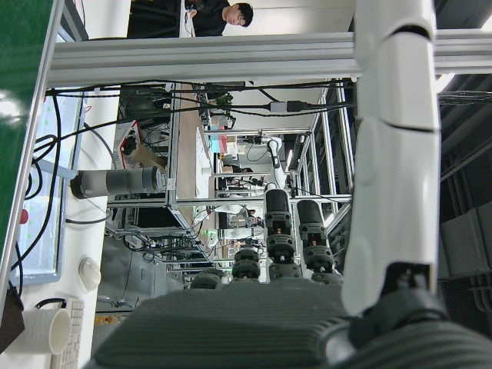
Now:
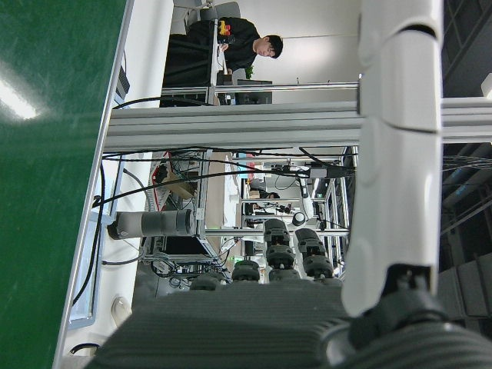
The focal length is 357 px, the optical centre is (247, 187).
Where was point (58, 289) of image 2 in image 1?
[1, 194]
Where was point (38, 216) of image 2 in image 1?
out of view
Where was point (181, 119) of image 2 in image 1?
[139, 51]
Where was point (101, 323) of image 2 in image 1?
[68, 282]
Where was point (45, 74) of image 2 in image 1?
out of view
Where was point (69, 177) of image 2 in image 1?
[8, 78]
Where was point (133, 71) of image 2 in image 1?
[92, 24]
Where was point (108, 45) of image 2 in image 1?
out of view
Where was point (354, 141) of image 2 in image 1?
[317, 74]
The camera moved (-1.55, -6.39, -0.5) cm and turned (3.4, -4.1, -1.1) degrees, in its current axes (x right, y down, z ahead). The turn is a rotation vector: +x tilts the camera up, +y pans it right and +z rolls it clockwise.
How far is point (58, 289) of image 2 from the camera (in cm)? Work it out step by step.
Match in image 1: (1, 194)
Lens distortion: small
Without the rotation = (1, 194) rotated by (-3.4, 4.1, 1.1) degrees = (36, 210)
Shift in y = 210 - 289 = -79 px
Pixels from centre = 210 - 187 = 23 px
Depth = (focal length * move down - pixels from centre * move ahead) / shift = (357 * (-6.39) - 23 * (-0.5)) / (-79) = (-2281.23 - (-11.5)) / (-79) = -2269.73 / (-79) = 28.7 cm
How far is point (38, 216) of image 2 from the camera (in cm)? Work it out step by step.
Match in image 1: out of view, so can't triangulate
Estimated depth ~ 26.4 cm
